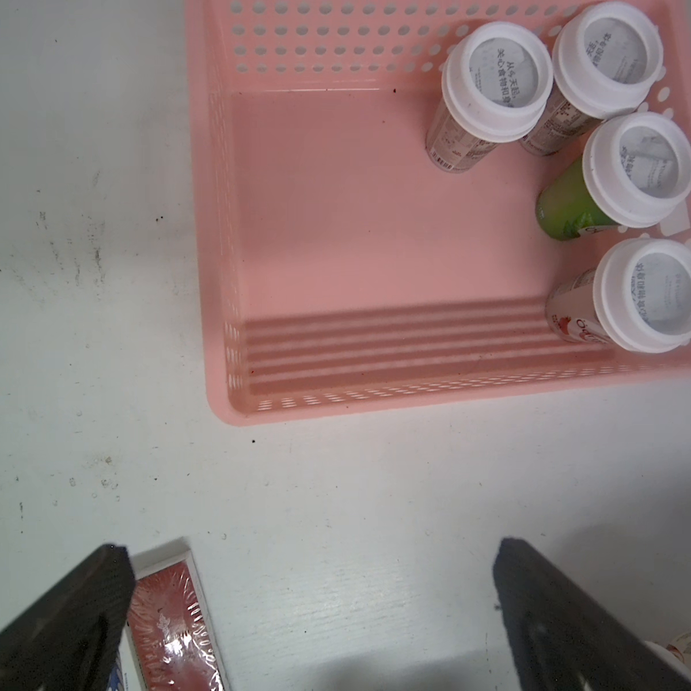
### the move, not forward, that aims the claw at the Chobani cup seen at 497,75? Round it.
Jog 0.12 m to the right and 0.12 m up.

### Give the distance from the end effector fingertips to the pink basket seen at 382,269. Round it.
My estimate: 0.25 m.

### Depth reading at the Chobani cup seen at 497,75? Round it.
The depth is 0.26 m.

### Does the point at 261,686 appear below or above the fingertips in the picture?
The point at 261,686 appears below the fingertips in the picture.

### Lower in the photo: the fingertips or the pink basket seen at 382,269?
The fingertips are lower in the photo.

